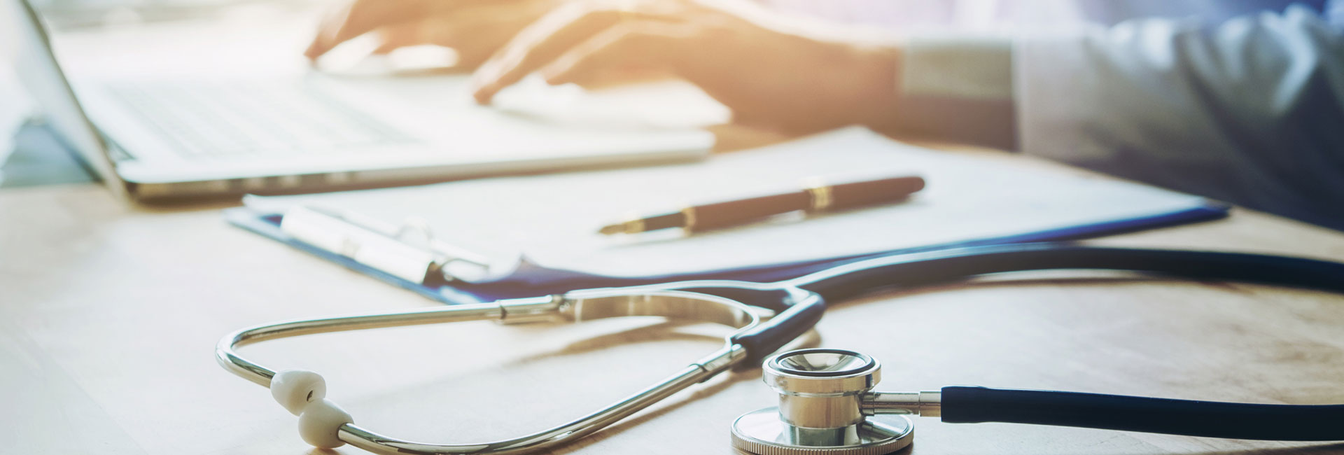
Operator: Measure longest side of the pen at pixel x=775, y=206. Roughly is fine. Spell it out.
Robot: One hundred twenty-three millimetres
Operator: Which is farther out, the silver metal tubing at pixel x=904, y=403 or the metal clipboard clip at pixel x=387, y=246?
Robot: The metal clipboard clip
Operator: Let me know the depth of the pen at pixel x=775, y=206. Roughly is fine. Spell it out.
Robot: Five hundred fifty-seven millimetres
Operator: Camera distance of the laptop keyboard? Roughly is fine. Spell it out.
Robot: Seven hundred twenty-two millimetres
